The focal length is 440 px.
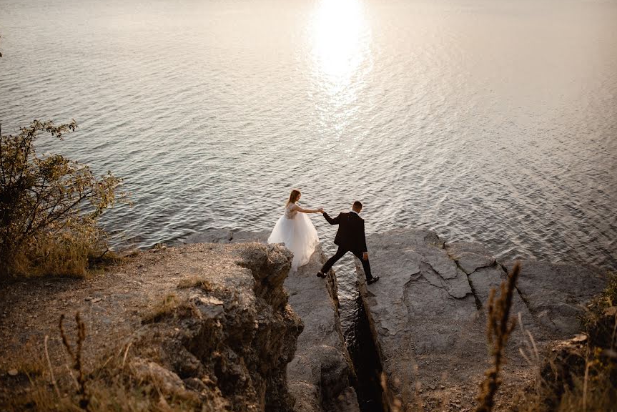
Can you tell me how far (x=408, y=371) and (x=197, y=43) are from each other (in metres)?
53.0

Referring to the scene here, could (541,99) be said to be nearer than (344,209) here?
No

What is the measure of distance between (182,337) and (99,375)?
4.56 feet

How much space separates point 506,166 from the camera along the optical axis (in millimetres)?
26101

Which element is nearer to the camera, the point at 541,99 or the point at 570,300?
the point at 570,300

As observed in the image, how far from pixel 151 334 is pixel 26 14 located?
82564 millimetres

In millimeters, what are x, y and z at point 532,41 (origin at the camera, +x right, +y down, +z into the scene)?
(28677, -20958, 55800)

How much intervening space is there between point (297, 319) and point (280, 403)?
6.43 ft

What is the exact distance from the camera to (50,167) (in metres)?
11.5

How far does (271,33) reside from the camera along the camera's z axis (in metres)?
62.3

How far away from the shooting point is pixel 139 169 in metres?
24.1

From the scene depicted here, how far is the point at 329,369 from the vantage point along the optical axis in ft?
38.3

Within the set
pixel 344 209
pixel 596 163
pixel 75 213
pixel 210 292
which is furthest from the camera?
pixel 596 163

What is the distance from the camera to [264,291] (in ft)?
32.9

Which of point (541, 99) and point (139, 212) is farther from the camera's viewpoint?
point (541, 99)

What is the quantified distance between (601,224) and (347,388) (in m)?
15.8

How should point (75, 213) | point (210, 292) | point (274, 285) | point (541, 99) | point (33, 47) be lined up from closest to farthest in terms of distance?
1. point (210, 292)
2. point (274, 285)
3. point (75, 213)
4. point (541, 99)
5. point (33, 47)

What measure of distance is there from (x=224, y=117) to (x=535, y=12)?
236 feet

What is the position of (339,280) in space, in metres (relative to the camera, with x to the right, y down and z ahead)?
(1.19, 2.90, 17.03)

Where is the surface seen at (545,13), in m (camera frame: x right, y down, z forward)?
(42.15, -34.31, 77.77)

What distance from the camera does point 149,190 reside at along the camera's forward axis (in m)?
22.1

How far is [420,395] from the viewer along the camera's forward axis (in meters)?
10.6

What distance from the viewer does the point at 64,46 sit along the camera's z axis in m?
47.8
